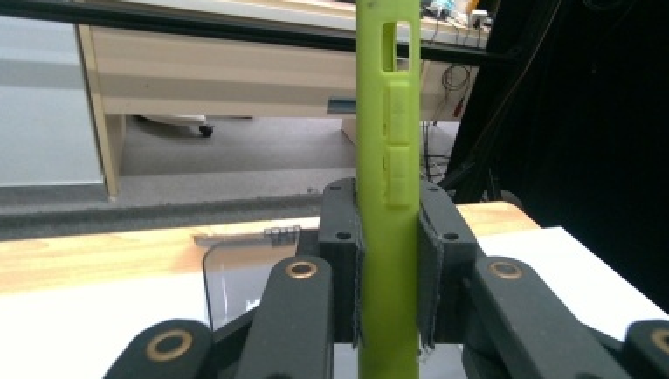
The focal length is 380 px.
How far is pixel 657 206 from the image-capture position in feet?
3.682

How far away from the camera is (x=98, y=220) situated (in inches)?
51.10

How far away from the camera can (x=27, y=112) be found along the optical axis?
45.03 inches

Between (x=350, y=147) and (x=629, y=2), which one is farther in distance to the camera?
(x=350, y=147)

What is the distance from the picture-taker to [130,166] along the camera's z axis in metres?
1.592

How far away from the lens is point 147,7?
106.4cm

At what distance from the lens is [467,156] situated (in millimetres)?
1583

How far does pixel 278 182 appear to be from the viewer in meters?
1.687

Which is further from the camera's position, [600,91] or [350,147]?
[350,147]

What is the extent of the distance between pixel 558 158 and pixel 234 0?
1307 mm

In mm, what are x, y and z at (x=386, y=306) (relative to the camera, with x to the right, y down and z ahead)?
(13, 28, 91)

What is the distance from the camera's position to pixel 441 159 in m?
2.156

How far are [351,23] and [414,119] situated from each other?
131.1 centimetres

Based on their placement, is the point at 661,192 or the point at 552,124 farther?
the point at 552,124

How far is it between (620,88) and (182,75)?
144.3 cm

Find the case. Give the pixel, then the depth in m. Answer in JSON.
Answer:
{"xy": [390, 117], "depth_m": 0.087}

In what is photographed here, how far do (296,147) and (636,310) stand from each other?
1678mm

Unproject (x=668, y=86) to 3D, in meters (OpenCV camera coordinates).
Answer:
(0.975, -0.301, 1.074)
